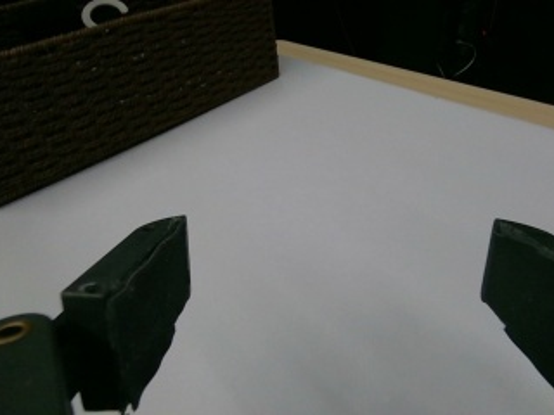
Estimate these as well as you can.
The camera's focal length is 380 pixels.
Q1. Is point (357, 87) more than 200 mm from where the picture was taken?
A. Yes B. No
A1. A. Yes

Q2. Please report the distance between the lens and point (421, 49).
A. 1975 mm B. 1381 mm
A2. B. 1381 mm

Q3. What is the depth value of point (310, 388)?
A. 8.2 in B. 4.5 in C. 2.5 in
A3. A. 8.2 in

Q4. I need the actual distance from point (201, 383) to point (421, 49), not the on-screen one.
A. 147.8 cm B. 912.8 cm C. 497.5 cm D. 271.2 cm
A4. A. 147.8 cm

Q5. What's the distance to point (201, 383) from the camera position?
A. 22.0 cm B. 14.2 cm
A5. A. 22.0 cm

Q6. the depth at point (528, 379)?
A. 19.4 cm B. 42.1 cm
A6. A. 19.4 cm

